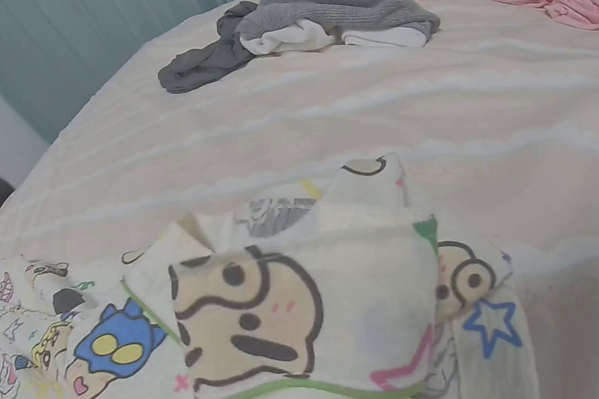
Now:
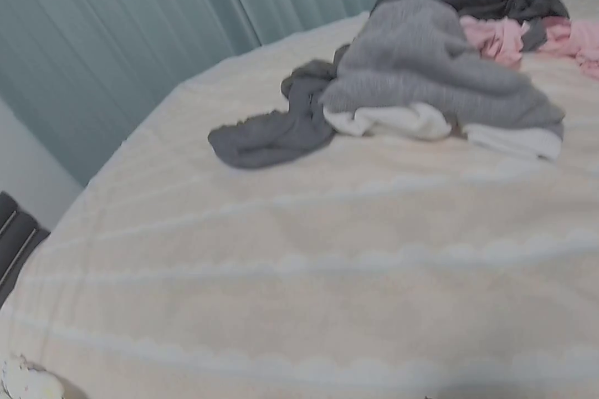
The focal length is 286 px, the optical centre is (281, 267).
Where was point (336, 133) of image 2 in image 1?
[252, 56]
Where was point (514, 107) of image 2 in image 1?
[376, 11]
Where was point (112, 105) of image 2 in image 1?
[82, 67]
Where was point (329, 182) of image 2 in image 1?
[236, 87]
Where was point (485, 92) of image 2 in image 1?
[356, 4]
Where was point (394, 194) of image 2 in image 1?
[277, 86]
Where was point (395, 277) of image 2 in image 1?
[260, 131]
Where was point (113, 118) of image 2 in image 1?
[84, 80]
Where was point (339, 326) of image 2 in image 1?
[214, 164]
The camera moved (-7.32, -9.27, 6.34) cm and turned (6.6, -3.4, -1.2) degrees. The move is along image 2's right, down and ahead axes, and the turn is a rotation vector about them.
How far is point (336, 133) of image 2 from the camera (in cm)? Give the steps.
Match in image 1: (252, 56)
Lens distortion: too large to triangulate
Depth by eye ≈ 29.7 cm
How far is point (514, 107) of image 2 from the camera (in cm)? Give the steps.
Match in image 1: (376, 11)
Lens distortion: too large to triangulate
Depth by eye ≈ 17.1 cm
